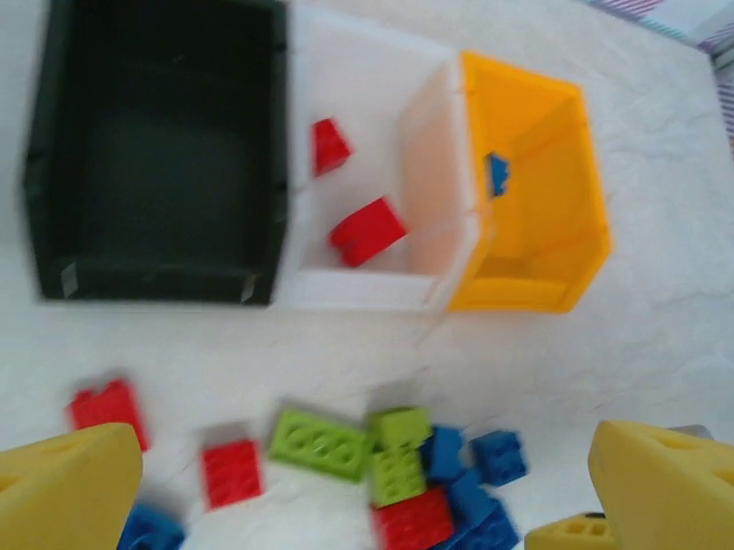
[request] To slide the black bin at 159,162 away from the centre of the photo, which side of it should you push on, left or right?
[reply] right
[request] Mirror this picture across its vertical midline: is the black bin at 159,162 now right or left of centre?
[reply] right
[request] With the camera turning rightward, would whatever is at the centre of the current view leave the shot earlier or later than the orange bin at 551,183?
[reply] earlier
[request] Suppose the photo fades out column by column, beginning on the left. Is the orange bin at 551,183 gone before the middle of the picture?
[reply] no
